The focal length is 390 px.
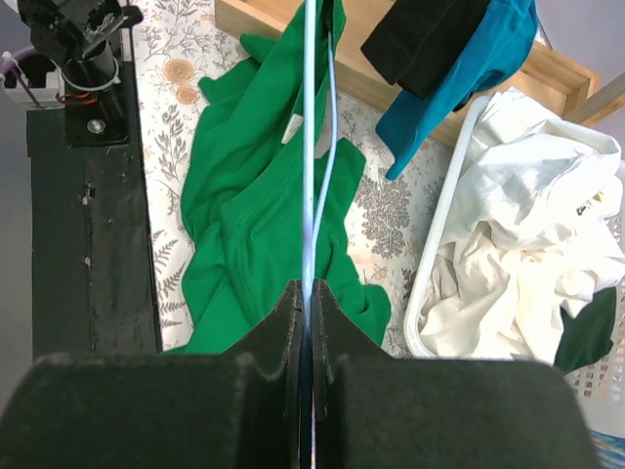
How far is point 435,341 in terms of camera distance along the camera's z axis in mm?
379

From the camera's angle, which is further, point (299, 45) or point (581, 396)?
point (581, 396)

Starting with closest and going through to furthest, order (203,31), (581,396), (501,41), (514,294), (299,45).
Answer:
(501,41) → (299,45) → (514,294) → (581,396) → (203,31)

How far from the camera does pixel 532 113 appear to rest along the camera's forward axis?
1.516ft

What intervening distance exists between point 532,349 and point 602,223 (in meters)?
0.164

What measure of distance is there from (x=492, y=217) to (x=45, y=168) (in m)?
0.500

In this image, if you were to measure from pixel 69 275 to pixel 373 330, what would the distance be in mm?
335

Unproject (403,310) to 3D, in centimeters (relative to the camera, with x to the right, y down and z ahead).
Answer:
(11.4, 8.9, 48.0)

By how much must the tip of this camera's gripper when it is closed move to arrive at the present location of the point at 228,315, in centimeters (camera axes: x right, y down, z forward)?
(-8.5, 5.8, 23.9)

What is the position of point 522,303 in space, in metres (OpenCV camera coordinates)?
(0.213, 0.065, 0.386)

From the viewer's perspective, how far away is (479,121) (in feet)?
1.536

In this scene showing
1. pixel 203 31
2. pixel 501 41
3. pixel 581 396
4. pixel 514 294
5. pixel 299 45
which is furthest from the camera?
pixel 203 31

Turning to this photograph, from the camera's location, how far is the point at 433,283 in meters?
0.465

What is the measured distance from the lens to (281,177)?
403 millimetres

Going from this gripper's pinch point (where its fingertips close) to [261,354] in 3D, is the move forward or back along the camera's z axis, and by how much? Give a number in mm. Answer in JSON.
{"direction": "back", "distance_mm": 71}

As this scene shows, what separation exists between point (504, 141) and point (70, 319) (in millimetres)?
533

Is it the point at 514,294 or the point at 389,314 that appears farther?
the point at 389,314

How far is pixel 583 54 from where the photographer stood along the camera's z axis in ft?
2.199

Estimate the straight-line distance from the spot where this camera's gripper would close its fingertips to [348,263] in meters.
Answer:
0.268

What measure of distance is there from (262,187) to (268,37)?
0.264 metres

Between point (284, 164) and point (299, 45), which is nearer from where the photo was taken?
point (299, 45)

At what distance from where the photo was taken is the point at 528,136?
0.443 metres

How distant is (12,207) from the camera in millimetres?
426

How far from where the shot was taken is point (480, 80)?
0.537m

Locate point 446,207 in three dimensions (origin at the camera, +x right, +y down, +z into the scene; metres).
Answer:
(0.144, -0.034, 0.413)

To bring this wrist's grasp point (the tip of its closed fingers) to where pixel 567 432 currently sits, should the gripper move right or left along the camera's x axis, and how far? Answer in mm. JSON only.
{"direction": "right", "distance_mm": 22}

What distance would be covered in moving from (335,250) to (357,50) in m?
0.355
